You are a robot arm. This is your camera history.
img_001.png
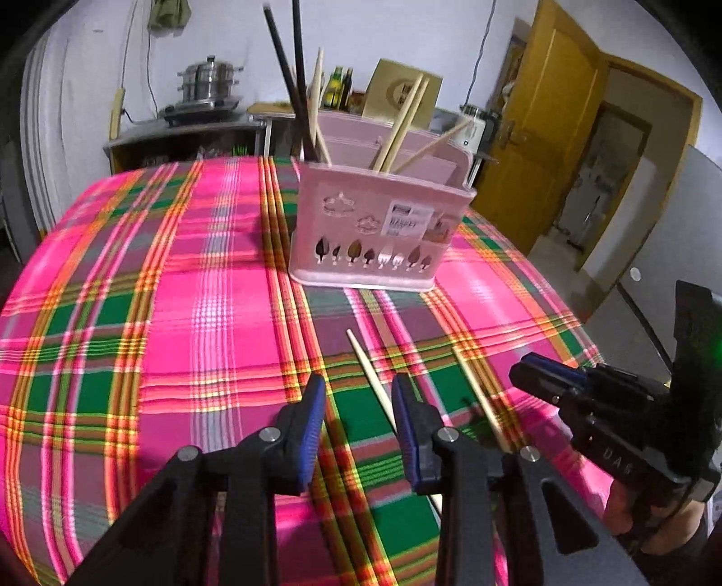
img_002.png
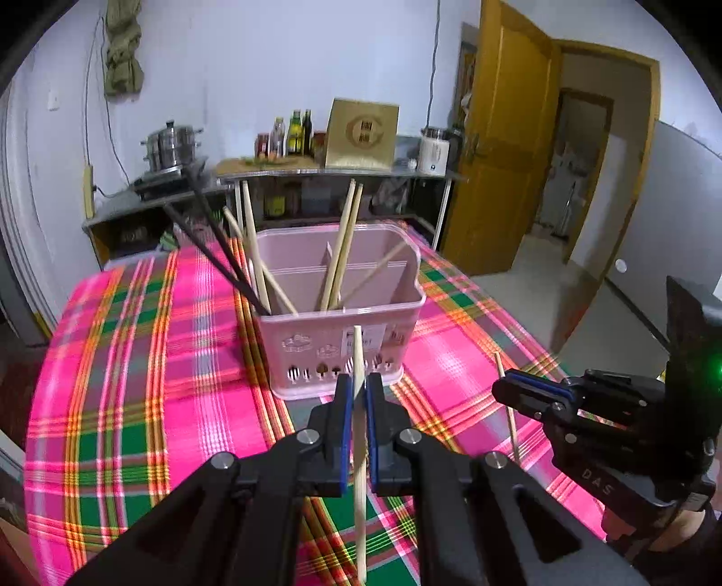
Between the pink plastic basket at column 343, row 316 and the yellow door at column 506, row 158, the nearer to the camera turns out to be the pink plastic basket.
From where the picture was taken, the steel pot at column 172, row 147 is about 83 cm away.
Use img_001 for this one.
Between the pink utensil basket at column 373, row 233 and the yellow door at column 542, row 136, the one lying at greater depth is the yellow door.
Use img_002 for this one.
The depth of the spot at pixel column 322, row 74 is 107 cm.
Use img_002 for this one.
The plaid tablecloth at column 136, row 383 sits 25 cm from the camera.
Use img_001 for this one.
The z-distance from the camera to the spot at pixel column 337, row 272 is 25 cm.
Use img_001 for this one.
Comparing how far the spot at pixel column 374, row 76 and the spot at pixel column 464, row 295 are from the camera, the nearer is the spot at pixel column 464, row 295.
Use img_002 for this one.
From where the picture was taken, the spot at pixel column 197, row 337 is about 32 cm away.
